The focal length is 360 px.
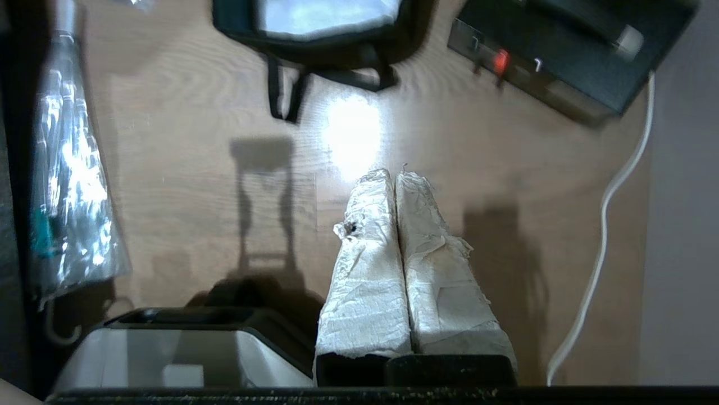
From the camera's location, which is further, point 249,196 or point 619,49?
point 249,196

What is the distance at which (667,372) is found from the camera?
58.0 centimetres

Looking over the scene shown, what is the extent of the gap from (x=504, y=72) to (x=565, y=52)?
11.8 centimetres

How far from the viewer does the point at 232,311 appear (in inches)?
20.26

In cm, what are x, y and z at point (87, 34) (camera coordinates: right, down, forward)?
(-55.7, -34.4, 72.9)

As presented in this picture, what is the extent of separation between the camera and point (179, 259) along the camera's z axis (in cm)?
75.6

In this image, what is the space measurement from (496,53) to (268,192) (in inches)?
18.40

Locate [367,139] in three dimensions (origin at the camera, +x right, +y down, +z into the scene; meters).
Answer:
(0.009, -0.119, 0.678)

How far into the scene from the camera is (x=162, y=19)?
70.8 centimetres

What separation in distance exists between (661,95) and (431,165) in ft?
1.265

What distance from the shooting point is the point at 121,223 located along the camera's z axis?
0.768 meters

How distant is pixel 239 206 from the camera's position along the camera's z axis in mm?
726

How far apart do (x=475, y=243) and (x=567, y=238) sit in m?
0.157

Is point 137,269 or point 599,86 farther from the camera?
point 137,269

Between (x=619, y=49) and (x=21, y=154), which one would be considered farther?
(x=21, y=154)

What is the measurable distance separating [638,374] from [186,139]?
0.956 metres

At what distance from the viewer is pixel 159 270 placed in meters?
0.765

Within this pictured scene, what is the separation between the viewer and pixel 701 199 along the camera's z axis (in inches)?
20.20

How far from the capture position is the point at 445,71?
0.649 metres

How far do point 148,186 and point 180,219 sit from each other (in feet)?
0.320

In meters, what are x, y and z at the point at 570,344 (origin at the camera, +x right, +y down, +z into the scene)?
(0.377, 0.254, 0.652)
